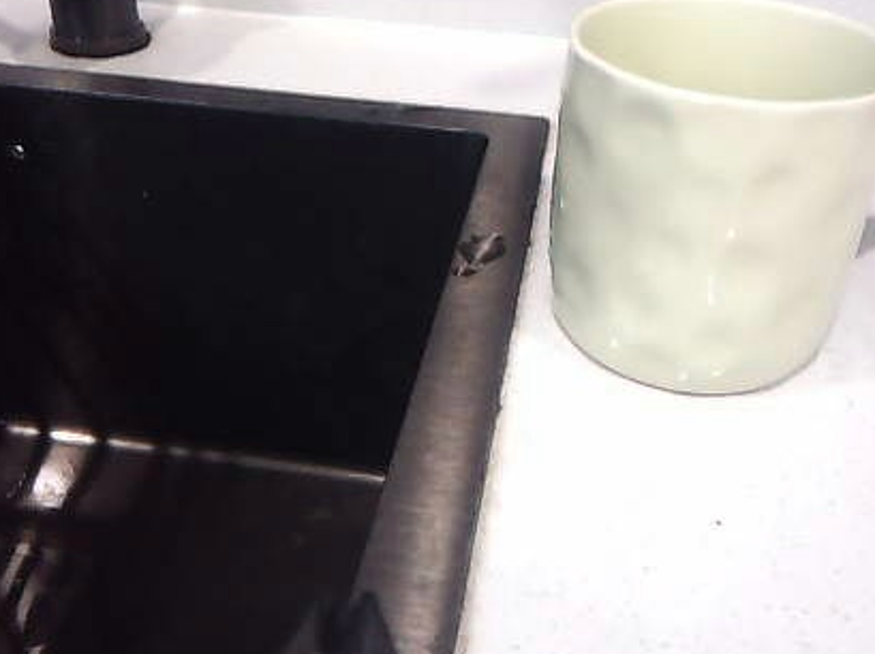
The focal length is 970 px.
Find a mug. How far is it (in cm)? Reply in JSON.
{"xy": [728, 193], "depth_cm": 24.6}
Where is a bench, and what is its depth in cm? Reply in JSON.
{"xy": [861, 580], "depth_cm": 22.6}
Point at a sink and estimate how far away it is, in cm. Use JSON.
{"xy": [456, 385], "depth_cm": 27.7}
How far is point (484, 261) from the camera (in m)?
0.335
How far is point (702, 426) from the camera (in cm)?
27.0
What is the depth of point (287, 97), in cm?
43.7
